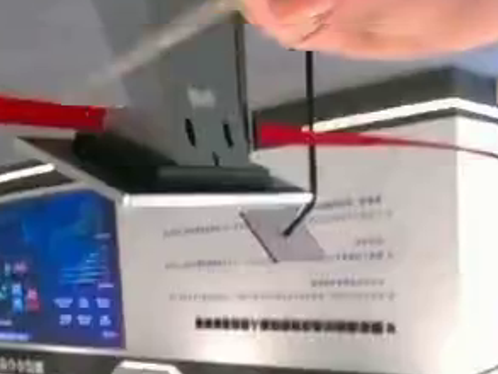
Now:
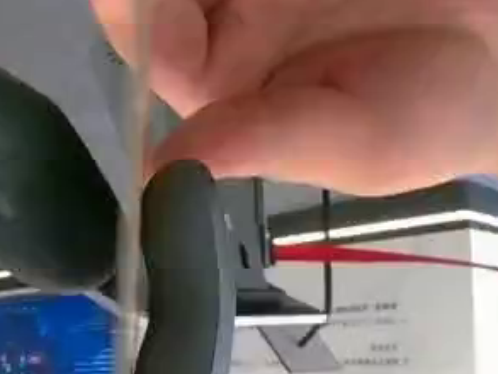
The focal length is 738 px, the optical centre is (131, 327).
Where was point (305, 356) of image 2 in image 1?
[290, 246]
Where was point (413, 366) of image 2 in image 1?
[398, 259]
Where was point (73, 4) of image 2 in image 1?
out of view
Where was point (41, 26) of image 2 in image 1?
out of view
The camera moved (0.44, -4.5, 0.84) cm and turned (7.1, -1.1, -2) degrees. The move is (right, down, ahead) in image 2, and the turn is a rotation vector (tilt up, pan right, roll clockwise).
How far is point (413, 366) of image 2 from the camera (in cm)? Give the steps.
Match in image 1: (398, 259)
Lens distortion: small
Without the rotation = (398, 259) rotated by (-7.1, 1.1, 2) degrees = (414, 360)
Disparity in y = 360 - 366 = -6 px, too small to triangulate
Depth: about 545.9 cm
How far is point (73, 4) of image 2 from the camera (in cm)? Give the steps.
Match in image 1: out of view, so can't triangulate
Depth: about 232.6 cm
